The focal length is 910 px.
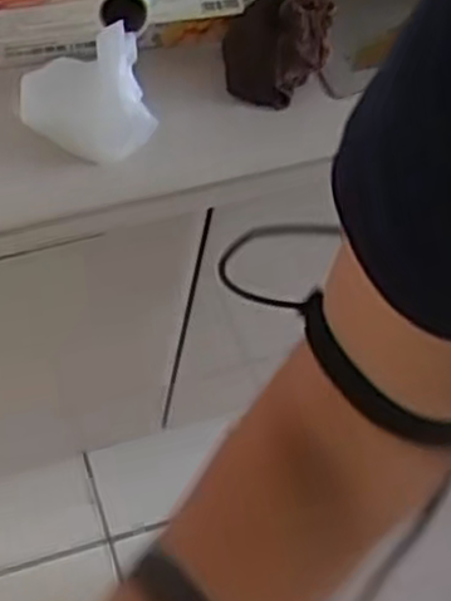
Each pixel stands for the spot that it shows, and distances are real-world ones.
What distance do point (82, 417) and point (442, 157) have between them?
1.031 meters

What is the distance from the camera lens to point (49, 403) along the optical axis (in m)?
1.317

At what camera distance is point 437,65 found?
0.375 m

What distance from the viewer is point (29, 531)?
1475 mm

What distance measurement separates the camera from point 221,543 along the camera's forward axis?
41.4cm

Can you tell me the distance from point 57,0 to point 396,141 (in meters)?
0.487

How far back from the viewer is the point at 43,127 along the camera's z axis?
0.709 meters

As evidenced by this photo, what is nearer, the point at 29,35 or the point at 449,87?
the point at 449,87

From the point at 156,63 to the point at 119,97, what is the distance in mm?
111

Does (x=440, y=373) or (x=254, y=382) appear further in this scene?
(x=254, y=382)

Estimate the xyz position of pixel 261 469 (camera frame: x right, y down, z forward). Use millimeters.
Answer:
(15, 74, 425)

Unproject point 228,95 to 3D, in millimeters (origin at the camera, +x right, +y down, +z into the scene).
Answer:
(3, -186, 815)

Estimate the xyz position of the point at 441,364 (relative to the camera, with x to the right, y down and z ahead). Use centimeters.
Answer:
(8.8, 2.5, 39.6)

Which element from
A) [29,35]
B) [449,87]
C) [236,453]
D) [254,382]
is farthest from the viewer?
[254,382]

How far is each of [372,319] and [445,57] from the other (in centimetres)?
11.3

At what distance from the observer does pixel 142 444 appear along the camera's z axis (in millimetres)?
1407

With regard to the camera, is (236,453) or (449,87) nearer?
(449,87)

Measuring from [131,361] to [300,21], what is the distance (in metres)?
0.687

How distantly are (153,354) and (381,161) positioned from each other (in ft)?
3.147

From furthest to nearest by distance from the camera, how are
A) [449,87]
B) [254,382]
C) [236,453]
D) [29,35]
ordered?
[254,382] → [29,35] → [236,453] → [449,87]

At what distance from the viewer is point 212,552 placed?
1.352ft

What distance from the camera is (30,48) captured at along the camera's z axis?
2.521 ft

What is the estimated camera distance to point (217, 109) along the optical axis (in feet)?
2.649
